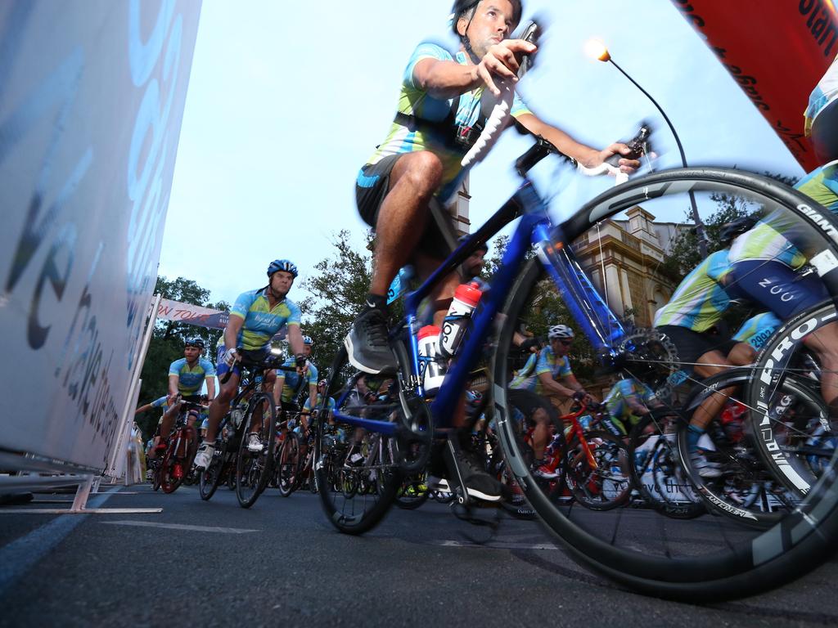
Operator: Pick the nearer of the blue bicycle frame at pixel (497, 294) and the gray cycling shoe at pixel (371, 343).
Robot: Between the blue bicycle frame at pixel (497, 294) and the gray cycling shoe at pixel (371, 343), the lens is nearest to the blue bicycle frame.
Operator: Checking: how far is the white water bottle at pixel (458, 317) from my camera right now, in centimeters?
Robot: Measured from the camera, the white water bottle at pixel (458, 317) is 180.7 centimeters away.
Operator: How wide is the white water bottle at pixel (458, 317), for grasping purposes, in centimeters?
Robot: The real width of the white water bottle at pixel (458, 317) is roughly 6.4 centimeters.
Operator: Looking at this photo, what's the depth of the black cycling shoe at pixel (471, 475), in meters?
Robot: The black cycling shoe at pixel (471, 475) is at a depth of 1.677 meters.
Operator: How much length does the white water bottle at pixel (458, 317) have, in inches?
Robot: In the real world, the longest dimension of the white water bottle at pixel (458, 317) is about 8.6 inches.
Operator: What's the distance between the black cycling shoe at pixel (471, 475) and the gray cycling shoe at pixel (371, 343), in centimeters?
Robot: The actual distance between the black cycling shoe at pixel (471, 475) and the gray cycling shoe at pixel (371, 343) is close to 61.4 centimeters.
